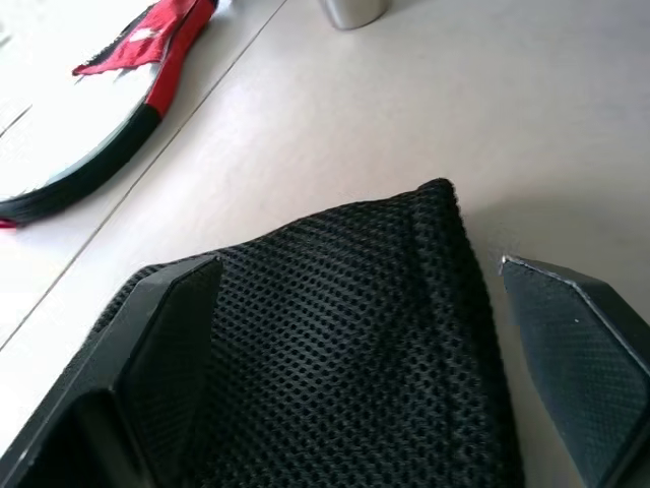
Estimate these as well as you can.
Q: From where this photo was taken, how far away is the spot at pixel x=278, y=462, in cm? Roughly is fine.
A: about 10 cm
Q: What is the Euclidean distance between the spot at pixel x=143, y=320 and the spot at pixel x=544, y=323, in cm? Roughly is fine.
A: about 8 cm
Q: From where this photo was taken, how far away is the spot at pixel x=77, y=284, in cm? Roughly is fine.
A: about 21 cm
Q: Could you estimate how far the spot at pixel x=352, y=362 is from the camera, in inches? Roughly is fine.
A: about 4 in
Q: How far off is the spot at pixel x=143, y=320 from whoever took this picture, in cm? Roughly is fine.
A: about 6 cm
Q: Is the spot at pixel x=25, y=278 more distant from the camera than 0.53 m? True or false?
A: false
